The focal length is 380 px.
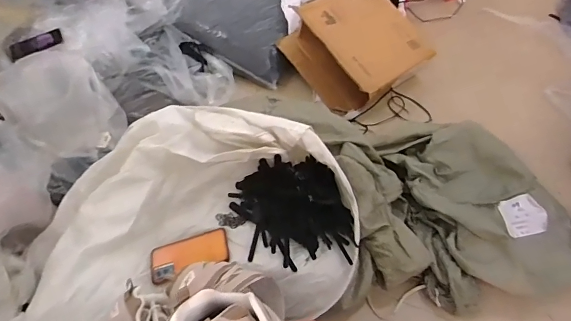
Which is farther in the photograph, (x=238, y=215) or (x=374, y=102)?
(x=374, y=102)

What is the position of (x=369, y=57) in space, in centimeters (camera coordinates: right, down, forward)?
(27.5, -33.7, 121.8)

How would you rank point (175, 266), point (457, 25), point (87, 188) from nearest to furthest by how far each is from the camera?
1. point (175, 266)
2. point (87, 188)
3. point (457, 25)

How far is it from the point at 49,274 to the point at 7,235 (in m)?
0.235

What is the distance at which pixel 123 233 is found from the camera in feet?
2.499

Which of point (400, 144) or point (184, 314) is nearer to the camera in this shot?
point (184, 314)

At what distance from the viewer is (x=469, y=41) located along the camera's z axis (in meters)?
1.519

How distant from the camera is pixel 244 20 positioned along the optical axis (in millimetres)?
1405

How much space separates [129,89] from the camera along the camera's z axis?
1.192 m

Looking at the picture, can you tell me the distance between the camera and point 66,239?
0.778 m

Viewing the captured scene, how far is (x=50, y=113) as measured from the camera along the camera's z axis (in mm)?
1059

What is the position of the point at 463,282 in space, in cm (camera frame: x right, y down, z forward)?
(37.8, 25.9, 79.6)

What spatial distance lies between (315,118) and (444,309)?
551mm

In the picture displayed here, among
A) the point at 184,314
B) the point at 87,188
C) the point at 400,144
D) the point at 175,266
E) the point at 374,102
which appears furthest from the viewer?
the point at 374,102

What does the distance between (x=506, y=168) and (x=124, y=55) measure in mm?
1174

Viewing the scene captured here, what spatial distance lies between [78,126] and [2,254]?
39.4 centimetres

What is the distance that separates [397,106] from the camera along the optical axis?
1.267 m

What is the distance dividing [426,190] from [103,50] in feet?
3.544

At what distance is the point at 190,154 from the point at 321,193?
29.6 centimetres

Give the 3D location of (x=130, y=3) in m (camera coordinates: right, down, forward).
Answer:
(-0.573, -0.581, 1.405)

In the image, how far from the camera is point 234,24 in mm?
1402

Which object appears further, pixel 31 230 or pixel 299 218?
pixel 31 230

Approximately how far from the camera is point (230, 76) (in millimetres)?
1325
